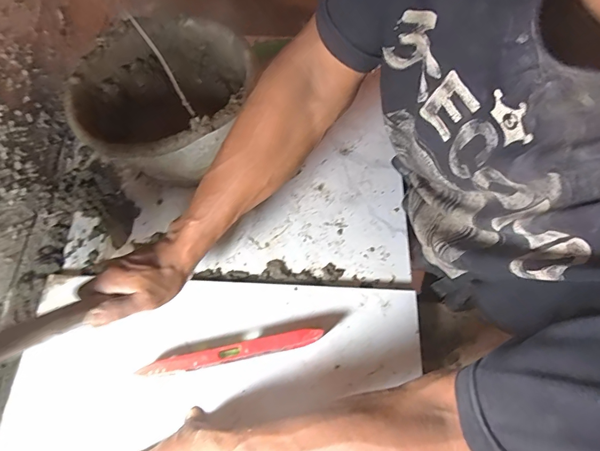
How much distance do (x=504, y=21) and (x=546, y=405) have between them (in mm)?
209

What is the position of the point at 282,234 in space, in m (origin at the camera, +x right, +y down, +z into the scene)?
(-0.027, 0.014, 0.596)

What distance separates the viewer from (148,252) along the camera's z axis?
0.428 metres

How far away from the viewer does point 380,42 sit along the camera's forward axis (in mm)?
316

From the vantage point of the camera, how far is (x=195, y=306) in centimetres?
52.6

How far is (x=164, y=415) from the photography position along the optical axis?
475 mm

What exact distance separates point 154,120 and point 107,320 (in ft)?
1.043

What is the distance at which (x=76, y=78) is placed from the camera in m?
0.513

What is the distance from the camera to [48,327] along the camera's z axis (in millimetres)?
361

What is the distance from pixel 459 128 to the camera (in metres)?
0.310

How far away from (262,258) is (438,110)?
33.7 cm

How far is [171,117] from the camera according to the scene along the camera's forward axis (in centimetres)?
60.3

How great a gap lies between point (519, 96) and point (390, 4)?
114 millimetres

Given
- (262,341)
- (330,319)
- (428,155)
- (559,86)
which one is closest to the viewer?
(559,86)

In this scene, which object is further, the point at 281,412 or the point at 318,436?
the point at 281,412

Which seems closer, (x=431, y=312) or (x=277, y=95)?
(x=277, y=95)

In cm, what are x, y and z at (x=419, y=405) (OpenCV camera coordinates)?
(8.0, 12.0, 26.8)

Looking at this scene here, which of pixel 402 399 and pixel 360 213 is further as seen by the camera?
pixel 360 213

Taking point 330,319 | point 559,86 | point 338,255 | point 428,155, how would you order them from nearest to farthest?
point 559,86 < point 428,155 < point 330,319 < point 338,255

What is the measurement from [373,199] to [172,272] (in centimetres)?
33.0

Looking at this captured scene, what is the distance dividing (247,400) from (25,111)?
0.474 metres

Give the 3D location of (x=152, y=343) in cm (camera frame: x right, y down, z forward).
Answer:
(-18.4, 14.7, 50.2)

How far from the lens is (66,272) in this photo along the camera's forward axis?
56.1 cm
